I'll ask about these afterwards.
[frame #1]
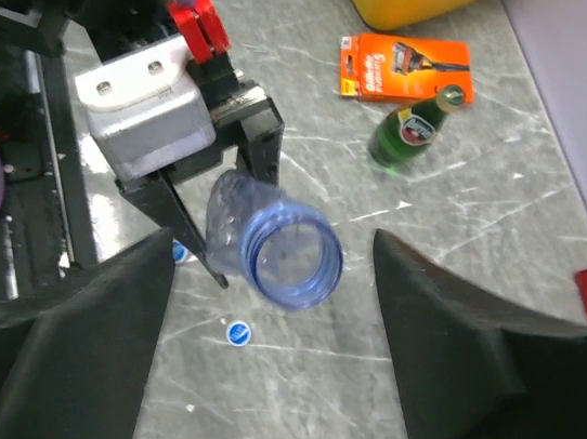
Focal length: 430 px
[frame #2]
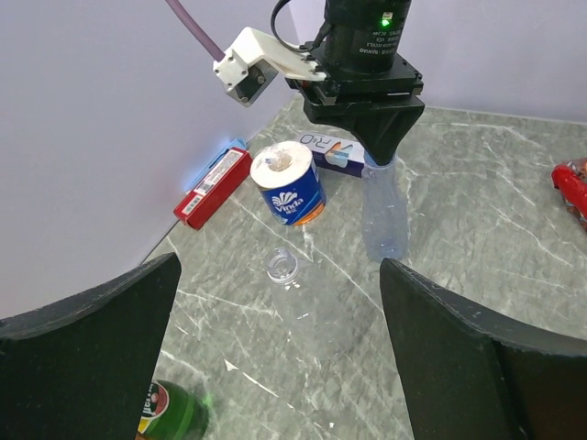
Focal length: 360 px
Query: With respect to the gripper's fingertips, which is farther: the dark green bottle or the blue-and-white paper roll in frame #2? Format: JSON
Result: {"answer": "blue-and-white paper roll"}
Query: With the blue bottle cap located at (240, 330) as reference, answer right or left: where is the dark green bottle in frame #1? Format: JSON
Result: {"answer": "right"}
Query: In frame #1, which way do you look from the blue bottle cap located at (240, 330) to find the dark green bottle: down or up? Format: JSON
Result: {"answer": "up"}
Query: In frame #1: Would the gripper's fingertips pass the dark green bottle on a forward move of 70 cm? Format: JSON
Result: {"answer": true}
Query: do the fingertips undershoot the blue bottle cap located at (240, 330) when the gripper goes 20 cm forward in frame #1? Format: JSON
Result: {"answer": false}
